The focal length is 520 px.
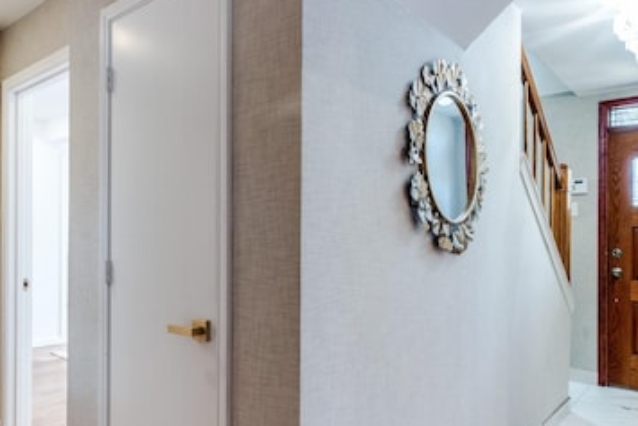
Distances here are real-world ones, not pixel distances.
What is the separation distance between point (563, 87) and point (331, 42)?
381cm

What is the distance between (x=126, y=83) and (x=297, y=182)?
935 mm

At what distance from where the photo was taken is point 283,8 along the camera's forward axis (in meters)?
1.44

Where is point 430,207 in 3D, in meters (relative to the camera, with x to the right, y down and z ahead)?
(0.39, -0.01, 1.98)

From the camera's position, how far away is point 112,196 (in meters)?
1.94

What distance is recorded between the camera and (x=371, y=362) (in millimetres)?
1644

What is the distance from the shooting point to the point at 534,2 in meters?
3.06

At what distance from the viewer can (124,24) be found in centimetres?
193

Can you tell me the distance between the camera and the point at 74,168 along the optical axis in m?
2.15

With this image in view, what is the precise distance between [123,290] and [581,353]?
429 cm

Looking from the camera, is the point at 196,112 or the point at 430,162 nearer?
the point at 196,112

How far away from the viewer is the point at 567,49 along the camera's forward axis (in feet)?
12.4

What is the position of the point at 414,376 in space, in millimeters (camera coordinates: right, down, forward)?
(326, 581, 1871)

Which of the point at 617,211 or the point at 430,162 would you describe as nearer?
the point at 430,162

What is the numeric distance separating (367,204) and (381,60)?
47 cm

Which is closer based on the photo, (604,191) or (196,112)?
(196,112)

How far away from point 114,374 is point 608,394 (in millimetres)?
4073

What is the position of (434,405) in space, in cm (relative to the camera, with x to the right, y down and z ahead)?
(42, 73, 200)

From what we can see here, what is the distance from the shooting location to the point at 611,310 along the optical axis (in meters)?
4.74

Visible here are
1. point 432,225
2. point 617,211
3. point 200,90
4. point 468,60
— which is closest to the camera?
point 200,90

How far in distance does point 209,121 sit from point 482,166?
133cm

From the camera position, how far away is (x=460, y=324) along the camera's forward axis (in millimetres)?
2236

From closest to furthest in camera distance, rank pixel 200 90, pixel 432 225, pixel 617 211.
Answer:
pixel 200 90 < pixel 432 225 < pixel 617 211
